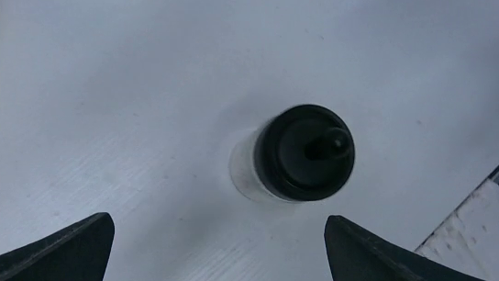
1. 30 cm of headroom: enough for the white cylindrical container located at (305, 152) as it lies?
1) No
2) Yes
2)
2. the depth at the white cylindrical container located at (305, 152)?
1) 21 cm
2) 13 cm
1)
